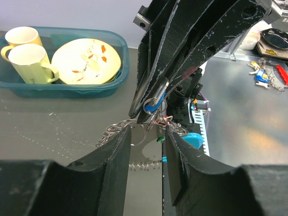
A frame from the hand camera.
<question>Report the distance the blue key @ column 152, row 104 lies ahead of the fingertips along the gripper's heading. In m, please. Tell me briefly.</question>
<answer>0.011 m or so.</answer>
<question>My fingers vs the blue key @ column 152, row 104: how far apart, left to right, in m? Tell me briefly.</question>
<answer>Just about 0.004 m right.</answer>
